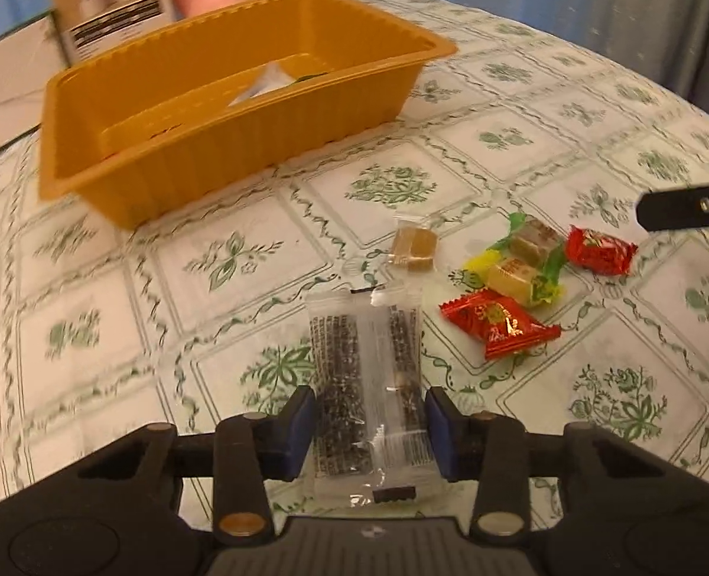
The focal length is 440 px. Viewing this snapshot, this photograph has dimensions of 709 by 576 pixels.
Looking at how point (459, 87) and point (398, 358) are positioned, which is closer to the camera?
point (398, 358)

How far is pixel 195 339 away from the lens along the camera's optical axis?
199mm

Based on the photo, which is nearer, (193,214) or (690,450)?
(690,450)

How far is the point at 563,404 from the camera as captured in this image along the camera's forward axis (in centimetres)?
16.5

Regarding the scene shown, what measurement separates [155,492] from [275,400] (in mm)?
110

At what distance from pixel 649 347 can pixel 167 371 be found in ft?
0.74

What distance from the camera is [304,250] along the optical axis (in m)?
0.23

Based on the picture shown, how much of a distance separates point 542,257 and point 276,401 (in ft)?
0.46

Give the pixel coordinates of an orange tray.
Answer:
(218, 100)

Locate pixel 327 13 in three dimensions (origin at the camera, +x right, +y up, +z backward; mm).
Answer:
(-27, 250, -348)

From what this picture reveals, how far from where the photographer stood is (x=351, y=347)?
0.16 metres

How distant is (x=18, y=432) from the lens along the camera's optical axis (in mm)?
166

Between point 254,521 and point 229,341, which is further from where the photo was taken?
point 229,341

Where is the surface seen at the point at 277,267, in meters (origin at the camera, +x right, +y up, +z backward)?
(-0.039, 0.011, -0.224)

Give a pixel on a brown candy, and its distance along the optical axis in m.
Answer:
(413, 247), 0.212 m

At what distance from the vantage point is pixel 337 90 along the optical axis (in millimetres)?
246

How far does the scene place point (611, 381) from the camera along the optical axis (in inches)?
6.63

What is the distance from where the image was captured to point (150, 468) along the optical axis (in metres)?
0.07

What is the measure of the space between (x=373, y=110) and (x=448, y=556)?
282 mm
